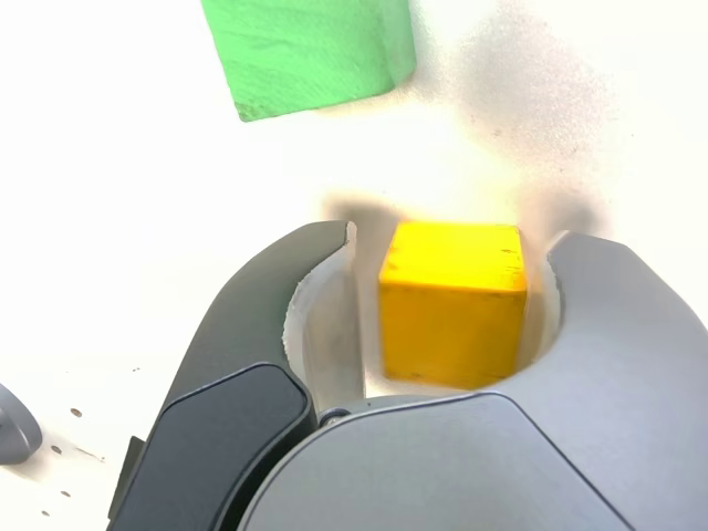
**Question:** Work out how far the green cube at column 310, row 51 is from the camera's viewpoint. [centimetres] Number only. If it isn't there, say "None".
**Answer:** 9.6

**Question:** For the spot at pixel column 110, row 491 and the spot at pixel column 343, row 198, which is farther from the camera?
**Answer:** spot at pixel column 110, row 491

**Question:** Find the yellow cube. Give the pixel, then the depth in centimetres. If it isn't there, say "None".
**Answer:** column 450, row 315, 11.6 cm

